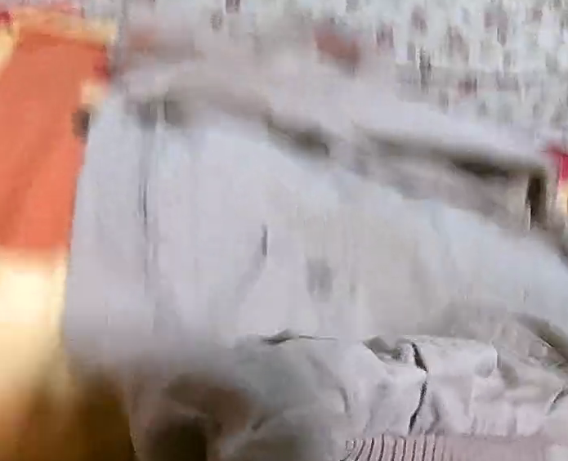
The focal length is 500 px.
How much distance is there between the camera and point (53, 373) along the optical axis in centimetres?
18.1

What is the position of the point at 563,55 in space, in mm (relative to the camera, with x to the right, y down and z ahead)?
(452, -321, 719)

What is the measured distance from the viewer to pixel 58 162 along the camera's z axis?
26.9cm

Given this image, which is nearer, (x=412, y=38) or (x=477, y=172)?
(x=477, y=172)

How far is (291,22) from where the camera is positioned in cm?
55.8

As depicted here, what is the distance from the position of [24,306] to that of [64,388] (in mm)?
43

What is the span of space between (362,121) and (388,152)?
30 mm

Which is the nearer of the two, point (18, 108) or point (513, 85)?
point (18, 108)

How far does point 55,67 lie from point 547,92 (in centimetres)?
70.0

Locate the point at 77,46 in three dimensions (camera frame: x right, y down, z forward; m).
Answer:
(-0.192, -0.183, 0.428)

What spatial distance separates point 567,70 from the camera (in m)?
0.72

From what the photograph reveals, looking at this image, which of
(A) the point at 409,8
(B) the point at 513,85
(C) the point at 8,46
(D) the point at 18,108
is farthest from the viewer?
(B) the point at 513,85

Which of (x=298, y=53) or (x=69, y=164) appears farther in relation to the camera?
(x=298, y=53)

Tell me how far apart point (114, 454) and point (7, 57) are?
1.152 feet

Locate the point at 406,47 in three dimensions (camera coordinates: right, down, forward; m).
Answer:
(0.155, -0.248, 0.624)

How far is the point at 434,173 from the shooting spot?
0.38 meters

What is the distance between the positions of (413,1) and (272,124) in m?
0.41

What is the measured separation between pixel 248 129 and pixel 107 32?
262 millimetres

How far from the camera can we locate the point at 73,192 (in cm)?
25.5

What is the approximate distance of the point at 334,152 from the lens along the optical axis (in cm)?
34.8

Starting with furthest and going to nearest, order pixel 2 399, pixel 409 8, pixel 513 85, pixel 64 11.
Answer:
pixel 513 85, pixel 409 8, pixel 64 11, pixel 2 399

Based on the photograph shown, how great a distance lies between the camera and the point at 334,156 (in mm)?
347

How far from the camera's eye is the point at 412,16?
621 millimetres
